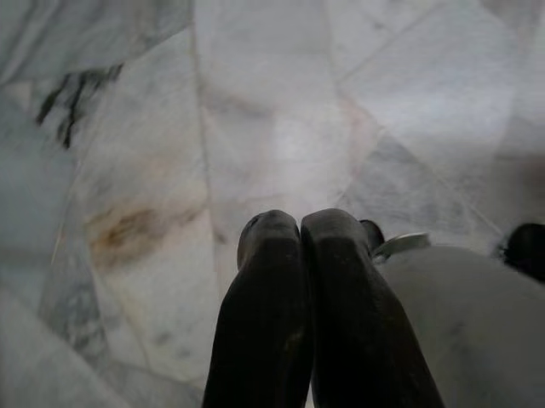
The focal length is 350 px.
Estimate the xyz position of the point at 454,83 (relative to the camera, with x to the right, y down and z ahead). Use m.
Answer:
(0.328, -0.218, 0.632)

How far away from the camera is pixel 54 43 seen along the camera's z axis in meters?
0.732

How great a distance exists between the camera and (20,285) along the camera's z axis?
0.733m

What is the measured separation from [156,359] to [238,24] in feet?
2.231

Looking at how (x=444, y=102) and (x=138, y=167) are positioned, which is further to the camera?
(x=138, y=167)

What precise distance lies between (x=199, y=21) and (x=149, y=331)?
623mm

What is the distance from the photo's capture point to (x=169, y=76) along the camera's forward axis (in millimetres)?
687

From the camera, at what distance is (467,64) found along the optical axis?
0.631 m

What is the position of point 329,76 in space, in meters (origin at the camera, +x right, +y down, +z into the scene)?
(0.103, -0.239, 0.654)

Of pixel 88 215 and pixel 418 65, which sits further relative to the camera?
pixel 88 215

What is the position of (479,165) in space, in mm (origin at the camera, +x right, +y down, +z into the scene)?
(370, -68, 625)

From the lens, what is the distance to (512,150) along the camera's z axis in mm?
621

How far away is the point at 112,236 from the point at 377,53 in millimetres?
626

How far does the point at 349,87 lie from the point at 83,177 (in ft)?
1.846

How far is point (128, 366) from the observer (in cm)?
69.0

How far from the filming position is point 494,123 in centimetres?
62.5

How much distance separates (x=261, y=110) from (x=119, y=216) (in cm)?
35.3

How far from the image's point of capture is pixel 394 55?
644 mm

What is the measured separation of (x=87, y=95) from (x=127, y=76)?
0.096m

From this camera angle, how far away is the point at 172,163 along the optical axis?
683mm

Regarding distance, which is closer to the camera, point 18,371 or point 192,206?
point 192,206
